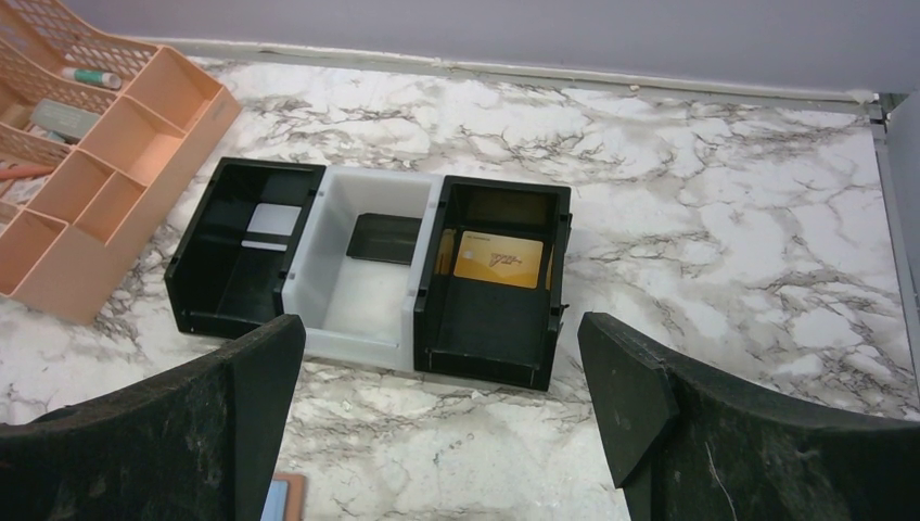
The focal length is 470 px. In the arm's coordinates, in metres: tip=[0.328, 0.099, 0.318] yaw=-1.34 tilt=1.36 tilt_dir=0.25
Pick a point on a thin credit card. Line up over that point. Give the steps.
Thin credit card: at (496, 257)
Where the gripper would land: (488, 443)
Error right in the picture ≈ 0.014 m
Error up in the picture ≈ 0.183 m
Picture right, in the arm's axes = (cos(yaw), sin(yaw)) = (cos(-1.34), sin(-1.34)) = (0.229, -0.973)
Picture up, in the arm's axes = (-sin(yaw), cos(yaw)) = (0.973, 0.229)
Move = error right · picture right + error up · picture up = 0.014 · (0.229, -0.973) + 0.183 · (0.973, 0.229) = (0.181, 0.028) m
Goal = tip + move = (0.328, 0.099) + (0.181, 0.028) = (0.509, 0.127) m
Distance to move = √(0.181² + 0.028²) = 0.183 m
Already lined up (within 0.02 m)? 0.183 ≥ 0.02, so no
